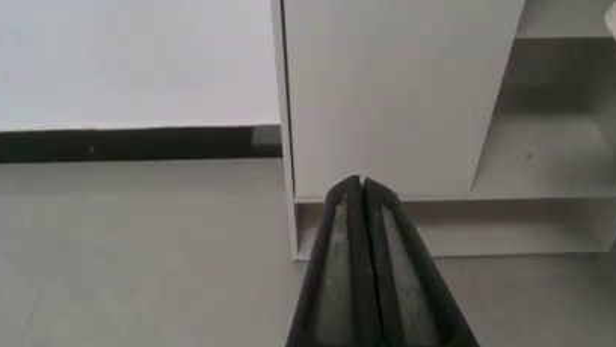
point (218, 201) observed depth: 90.2 centimeters
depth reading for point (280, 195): 90.5 centimeters
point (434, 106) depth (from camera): 60.2 centimeters
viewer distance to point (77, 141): 95.2 centimeters
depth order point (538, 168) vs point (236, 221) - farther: point (236, 221)
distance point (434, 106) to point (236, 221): 41.8 centimeters
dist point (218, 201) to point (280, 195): 11.3 centimeters
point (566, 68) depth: 86.1 centimeters
